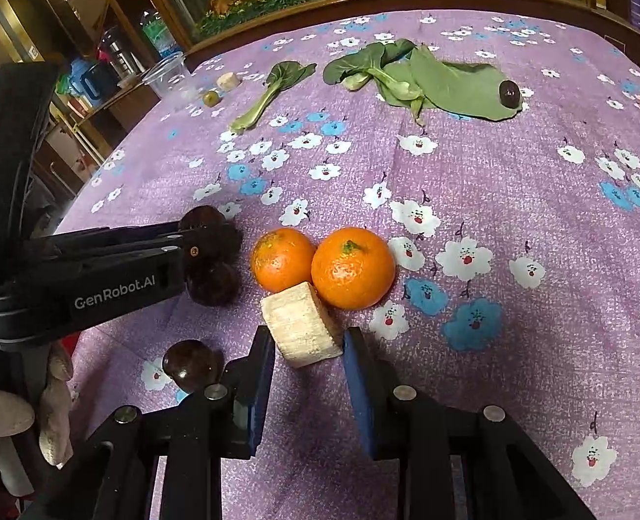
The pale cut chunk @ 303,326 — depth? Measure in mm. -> The camera is 115 mm from the pale cut chunk @ 303,326.
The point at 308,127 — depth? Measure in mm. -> The camera is 237 mm from the point at 308,127.
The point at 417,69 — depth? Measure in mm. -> The camera is 212 mm from the point at 417,69.
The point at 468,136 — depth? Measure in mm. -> The camera is 177 mm from the point at 468,136.
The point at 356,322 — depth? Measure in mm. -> The camera is 133 mm from the point at 356,322.
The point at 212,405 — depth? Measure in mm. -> The camera is 72 mm from the point at 212,405.
